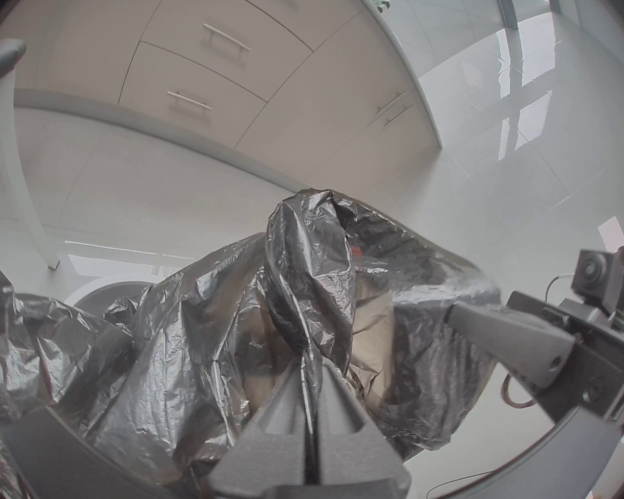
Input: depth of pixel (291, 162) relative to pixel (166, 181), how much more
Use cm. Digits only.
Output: 29.4
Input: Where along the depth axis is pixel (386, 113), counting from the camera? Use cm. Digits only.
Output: 67.7
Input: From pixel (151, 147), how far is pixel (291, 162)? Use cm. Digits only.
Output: 57.0
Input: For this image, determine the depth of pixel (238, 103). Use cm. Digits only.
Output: 52.7
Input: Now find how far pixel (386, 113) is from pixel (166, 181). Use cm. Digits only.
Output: 86.2
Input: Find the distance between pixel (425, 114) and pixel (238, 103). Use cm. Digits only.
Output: 77.4
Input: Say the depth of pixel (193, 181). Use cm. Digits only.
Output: 60.8
